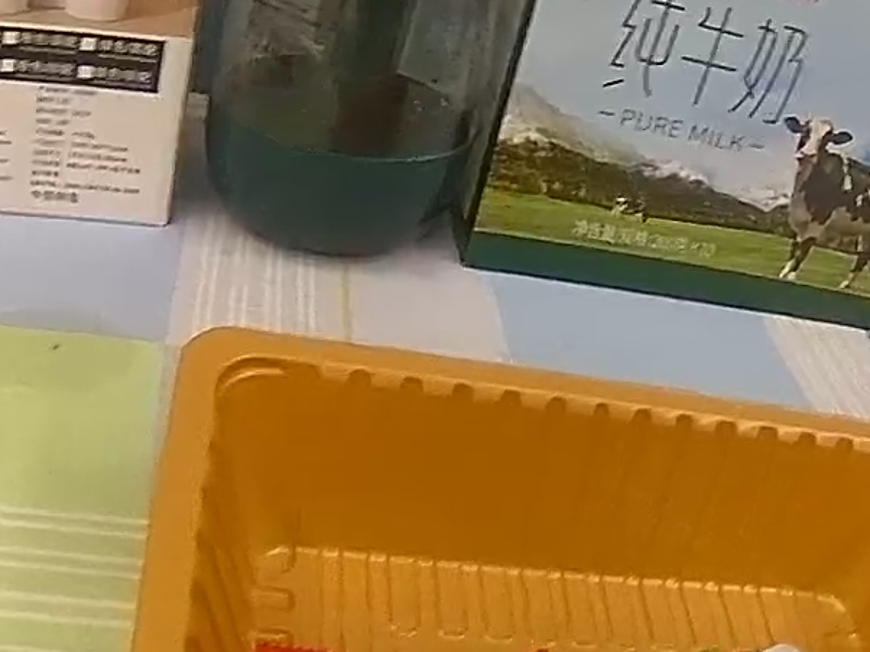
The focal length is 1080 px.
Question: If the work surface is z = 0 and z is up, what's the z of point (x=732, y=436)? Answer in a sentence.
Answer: Point (x=732, y=436) is 65mm above the work surface.

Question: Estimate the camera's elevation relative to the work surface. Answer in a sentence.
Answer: The lens's height over the work surface is 262mm.

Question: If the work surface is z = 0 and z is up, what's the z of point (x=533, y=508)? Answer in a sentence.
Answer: Point (x=533, y=508) is 29mm above the work surface.

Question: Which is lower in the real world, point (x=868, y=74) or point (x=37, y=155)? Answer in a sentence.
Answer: Of point (x=868, y=74) and point (x=37, y=155), point (x=37, y=155) is lower.

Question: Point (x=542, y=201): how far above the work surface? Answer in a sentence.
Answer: Relative to the work surface, the height of point (x=542, y=201) is 39mm.

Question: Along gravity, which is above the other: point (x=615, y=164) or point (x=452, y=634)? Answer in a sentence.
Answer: The one that's higher is point (x=615, y=164).

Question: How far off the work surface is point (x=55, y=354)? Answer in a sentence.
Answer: Point (x=55, y=354) is 0mm above the work surface.

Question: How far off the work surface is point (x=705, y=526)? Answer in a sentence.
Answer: Relative to the work surface, the height of point (x=705, y=526) is 29mm.

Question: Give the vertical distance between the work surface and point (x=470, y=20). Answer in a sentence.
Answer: Measured up from the work surface, point (x=470, y=20) is at 120mm.

